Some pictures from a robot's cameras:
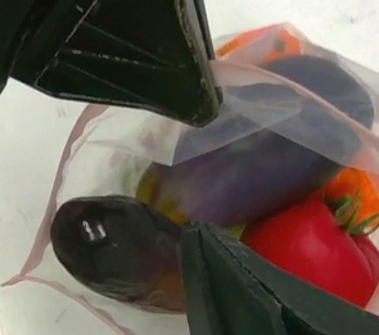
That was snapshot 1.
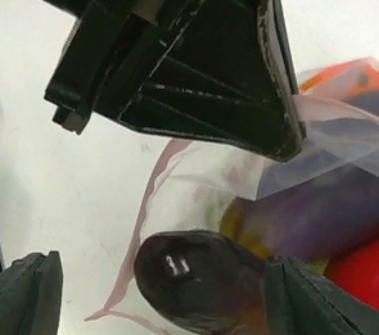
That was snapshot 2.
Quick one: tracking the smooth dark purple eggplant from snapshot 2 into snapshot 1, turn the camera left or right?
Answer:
Left.
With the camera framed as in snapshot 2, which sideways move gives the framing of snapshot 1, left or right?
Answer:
Right.
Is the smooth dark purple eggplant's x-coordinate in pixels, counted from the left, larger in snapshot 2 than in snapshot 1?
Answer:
Yes.
